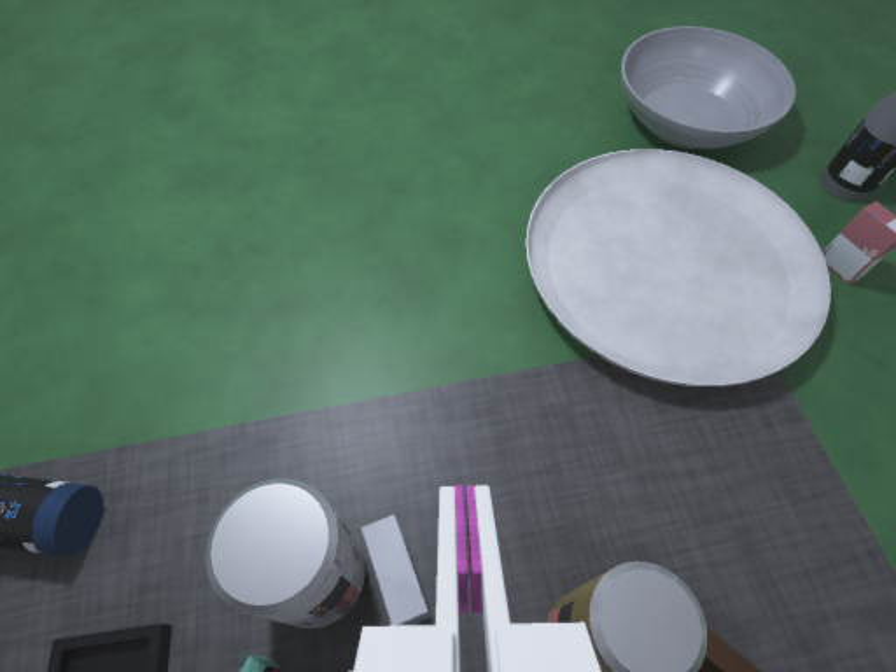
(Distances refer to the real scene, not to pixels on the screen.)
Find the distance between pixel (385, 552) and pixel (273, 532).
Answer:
93 mm
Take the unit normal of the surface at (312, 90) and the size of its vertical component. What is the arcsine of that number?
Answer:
90 deg
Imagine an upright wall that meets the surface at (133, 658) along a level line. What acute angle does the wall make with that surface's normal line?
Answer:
0 deg
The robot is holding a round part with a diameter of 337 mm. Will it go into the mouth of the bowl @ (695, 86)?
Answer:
no
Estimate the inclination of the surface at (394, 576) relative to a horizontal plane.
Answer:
0 deg
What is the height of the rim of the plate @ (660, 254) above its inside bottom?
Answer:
20 mm
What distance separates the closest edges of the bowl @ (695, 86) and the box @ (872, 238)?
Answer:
126 mm
